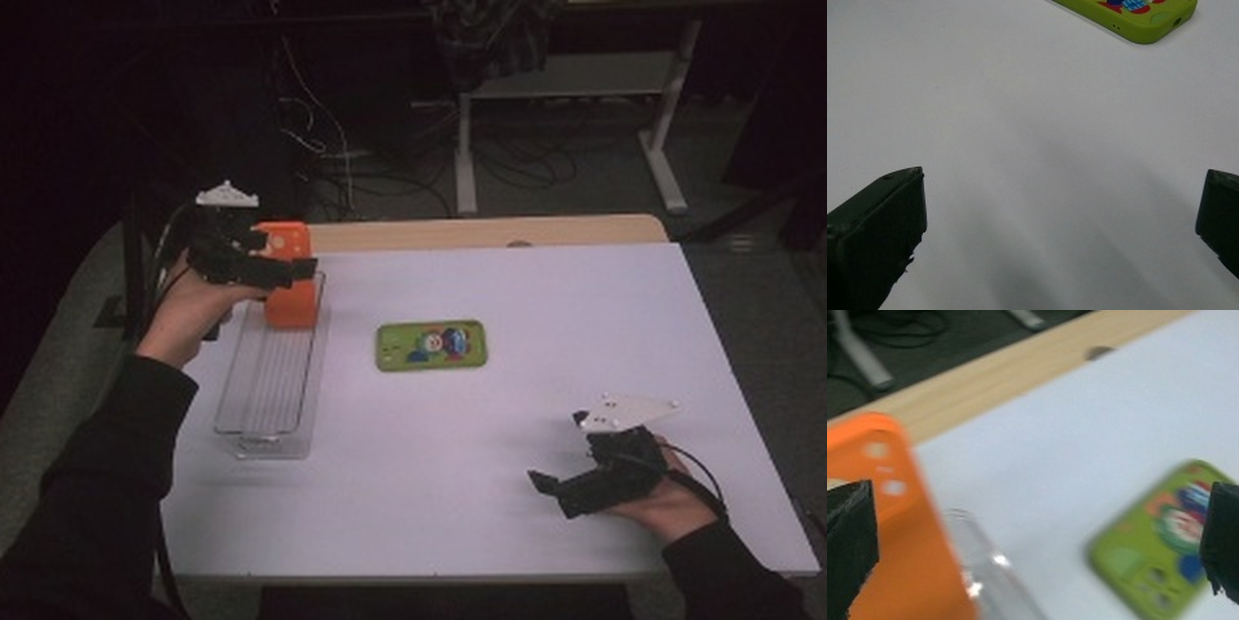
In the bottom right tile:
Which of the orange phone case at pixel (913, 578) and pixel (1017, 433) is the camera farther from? pixel (1017, 433)
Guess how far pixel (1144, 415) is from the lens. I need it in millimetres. 385mm
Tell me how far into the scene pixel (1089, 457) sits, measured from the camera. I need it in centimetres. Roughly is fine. 34cm
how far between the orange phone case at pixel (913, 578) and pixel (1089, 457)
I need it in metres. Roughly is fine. 0.21m
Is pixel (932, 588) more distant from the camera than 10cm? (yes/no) yes
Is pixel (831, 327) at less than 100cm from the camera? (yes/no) no
